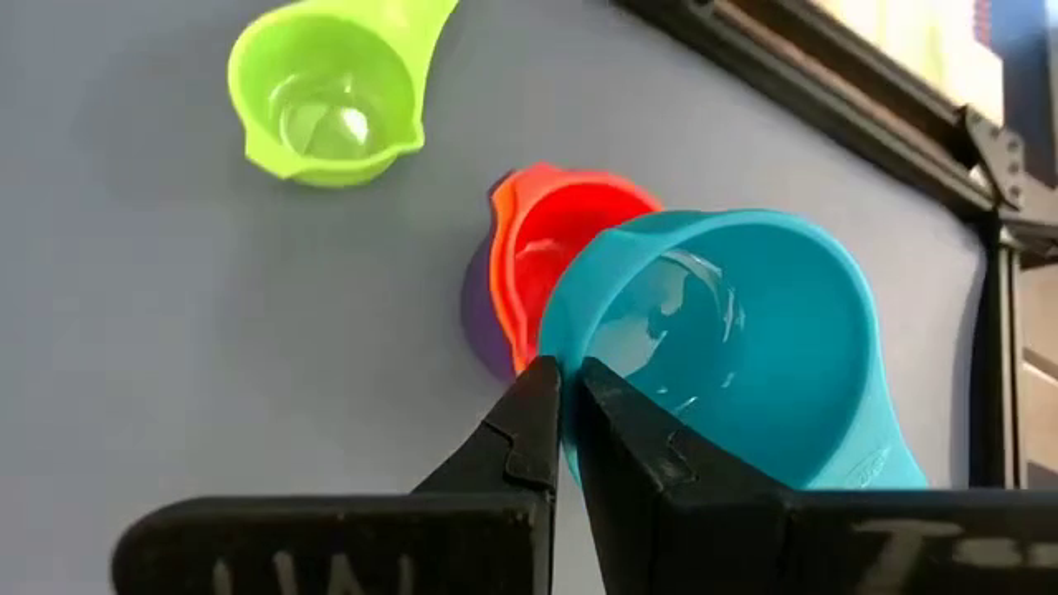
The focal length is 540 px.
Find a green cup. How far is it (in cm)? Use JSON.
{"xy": [328, 63], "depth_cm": 21.1}
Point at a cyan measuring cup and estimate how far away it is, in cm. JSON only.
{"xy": [714, 303], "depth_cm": 13.8}
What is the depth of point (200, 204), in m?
0.20
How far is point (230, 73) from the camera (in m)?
0.18
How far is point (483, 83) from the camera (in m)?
0.26
